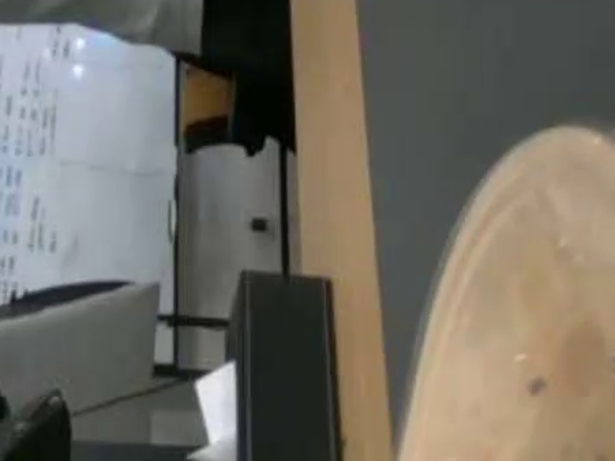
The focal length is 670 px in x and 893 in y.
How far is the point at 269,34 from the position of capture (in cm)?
135.2

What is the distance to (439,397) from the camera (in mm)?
292

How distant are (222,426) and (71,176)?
2411mm

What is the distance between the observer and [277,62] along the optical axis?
54.46 inches

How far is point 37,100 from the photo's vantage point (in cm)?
292.4

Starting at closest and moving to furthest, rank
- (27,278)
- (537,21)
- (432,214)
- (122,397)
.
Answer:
(537,21), (432,214), (122,397), (27,278)

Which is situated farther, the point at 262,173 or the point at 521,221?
the point at 262,173

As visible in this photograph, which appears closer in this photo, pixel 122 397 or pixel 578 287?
pixel 578 287

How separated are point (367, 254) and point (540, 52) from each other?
26.1 centimetres

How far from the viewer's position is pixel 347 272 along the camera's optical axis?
2.136 ft

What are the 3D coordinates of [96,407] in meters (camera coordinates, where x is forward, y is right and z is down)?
(1.793, -0.585, 0.369)

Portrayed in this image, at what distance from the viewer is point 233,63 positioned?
4.532ft

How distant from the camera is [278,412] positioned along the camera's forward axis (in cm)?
62.2

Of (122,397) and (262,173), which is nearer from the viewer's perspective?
(122,397)

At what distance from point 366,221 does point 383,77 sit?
3.76 inches

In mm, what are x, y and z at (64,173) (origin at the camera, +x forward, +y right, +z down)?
(2848, -1040, -176)

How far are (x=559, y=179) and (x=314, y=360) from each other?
1.480 feet

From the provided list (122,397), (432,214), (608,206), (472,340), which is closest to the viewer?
(608,206)

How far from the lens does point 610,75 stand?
300 millimetres

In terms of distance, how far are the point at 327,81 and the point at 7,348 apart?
1135 mm

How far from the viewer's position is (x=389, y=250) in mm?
545

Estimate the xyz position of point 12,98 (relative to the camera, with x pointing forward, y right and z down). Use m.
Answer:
(2.888, -1.275, -0.422)

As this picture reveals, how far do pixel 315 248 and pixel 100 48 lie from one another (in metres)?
2.61
